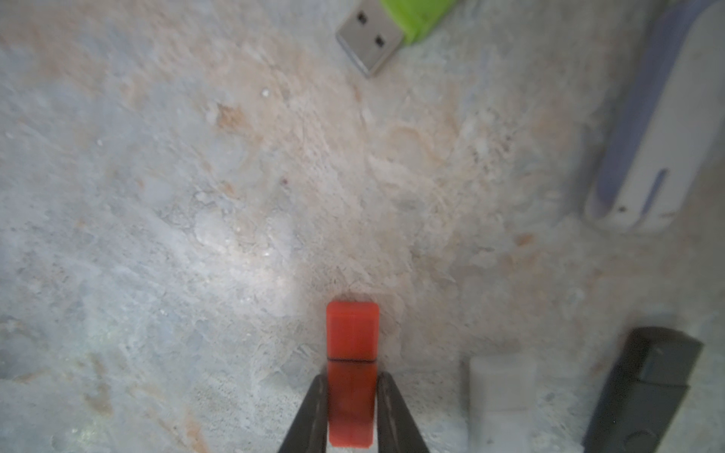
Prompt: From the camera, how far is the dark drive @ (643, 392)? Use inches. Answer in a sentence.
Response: The dark drive @ (643, 392) appears at a camera distance of 3.3 in.

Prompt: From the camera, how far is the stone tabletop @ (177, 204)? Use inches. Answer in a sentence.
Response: The stone tabletop @ (177, 204) appears at a camera distance of 3.2 in.

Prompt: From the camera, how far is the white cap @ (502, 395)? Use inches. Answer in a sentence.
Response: The white cap @ (502, 395) appears at a camera distance of 3.7 in.

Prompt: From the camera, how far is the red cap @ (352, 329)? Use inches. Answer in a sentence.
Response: The red cap @ (352, 329) appears at a camera distance of 3.2 in.

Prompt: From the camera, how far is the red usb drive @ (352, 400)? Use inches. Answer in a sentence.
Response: The red usb drive @ (352, 400) appears at a camera distance of 3.4 in.

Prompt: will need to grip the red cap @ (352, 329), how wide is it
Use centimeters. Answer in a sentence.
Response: To grasp the red cap @ (352, 329), the gripper must open about 1.7 cm.

